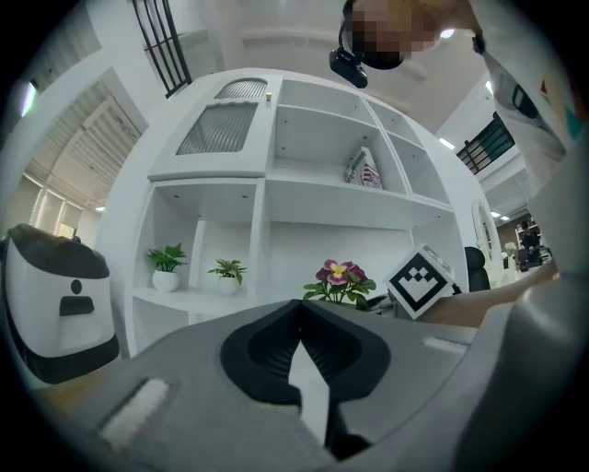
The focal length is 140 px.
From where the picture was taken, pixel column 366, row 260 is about 0.539 m away.
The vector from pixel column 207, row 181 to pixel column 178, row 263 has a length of 0.201 m.
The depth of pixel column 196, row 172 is 0.244 m.
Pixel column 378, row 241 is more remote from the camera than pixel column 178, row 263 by 0.302 m.
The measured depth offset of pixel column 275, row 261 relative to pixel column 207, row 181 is 0.255 m.
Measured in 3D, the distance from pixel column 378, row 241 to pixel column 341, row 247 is 0.185 m.
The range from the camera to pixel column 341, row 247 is 0.544 m.
